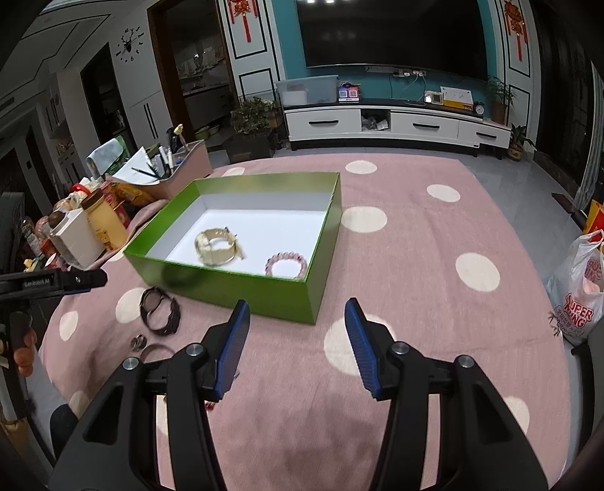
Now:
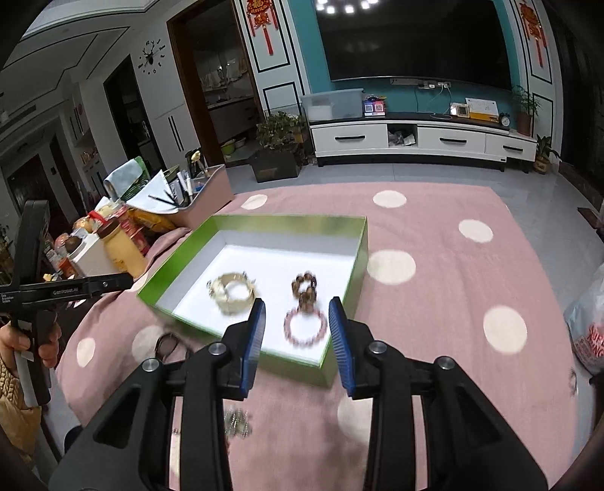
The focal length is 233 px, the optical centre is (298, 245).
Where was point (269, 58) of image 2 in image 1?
[247, 45]
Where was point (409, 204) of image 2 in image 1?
[379, 171]
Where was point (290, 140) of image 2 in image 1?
[264, 125]
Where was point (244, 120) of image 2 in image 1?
[218, 108]
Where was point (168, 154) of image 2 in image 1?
[142, 141]
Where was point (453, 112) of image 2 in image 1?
[427, 100]
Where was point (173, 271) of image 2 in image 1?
[157, 232]
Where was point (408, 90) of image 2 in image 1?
[383, 77]
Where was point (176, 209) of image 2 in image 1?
[157, 180]
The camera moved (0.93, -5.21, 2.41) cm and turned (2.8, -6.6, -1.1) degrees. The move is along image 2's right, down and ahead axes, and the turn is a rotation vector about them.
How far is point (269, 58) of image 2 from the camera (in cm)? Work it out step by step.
Same point in image 1: (247, 45)
Lens distortion: too large to triangulate
Depth by eye ≈ 158.3 cm
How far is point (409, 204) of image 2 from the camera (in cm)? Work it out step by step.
Same point in image 1: (379, 171)
Lens distortion: too large to triangulate
Depth by eye ≈ 43.1 cm
